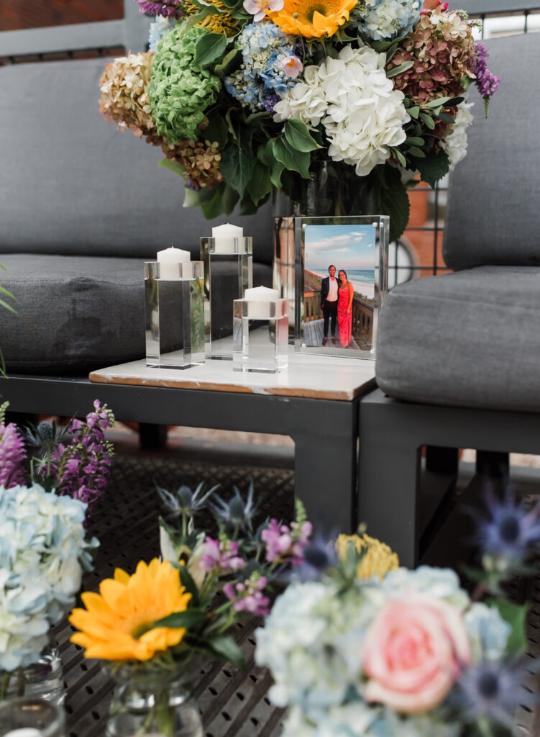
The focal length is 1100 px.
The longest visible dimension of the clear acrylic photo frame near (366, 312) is 176 millimetres.
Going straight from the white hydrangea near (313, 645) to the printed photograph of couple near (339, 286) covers 606 millimetres.
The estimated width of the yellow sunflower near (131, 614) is 106 millimetres.
